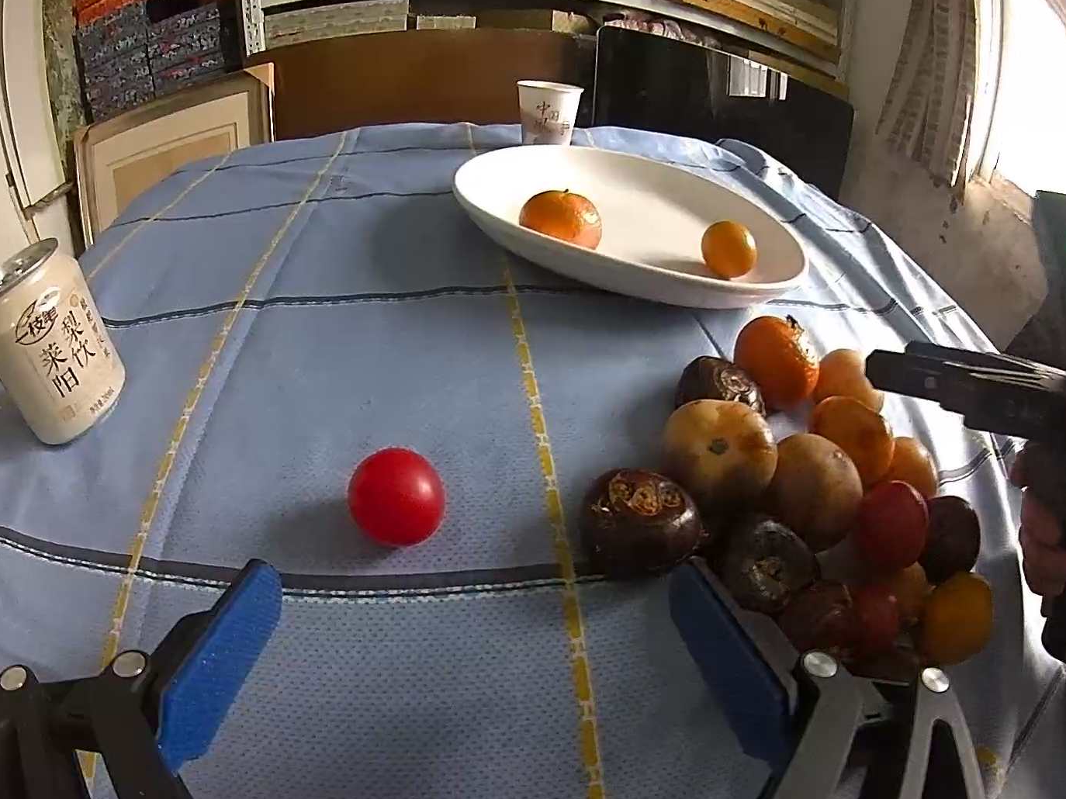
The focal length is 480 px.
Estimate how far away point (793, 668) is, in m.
0.062
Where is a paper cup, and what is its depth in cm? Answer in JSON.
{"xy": [548, 104], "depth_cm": 41.3}
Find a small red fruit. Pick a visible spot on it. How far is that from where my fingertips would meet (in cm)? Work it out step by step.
Where the fingertips would meet: at (473, 557), depth ≈ 13.1 cm
Small red fruit: at (396, 500), depth ≈ 14.1 cm
Ahead = object depth - fingertip depth = 14.1 - 13.1 = 1.0 cm
Right of the fingertips ≈ -2.3 cm
Down from the fingertips ≈ -1.4 cm
Distance = √(ahead² + right² + down²) = √(1.0² + (-2.3)² + (-1.4)²) = 2.9 cm
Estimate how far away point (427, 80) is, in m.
1.008
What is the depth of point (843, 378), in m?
0.189
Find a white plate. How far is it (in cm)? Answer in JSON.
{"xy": [655, 209], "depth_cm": 35.1}
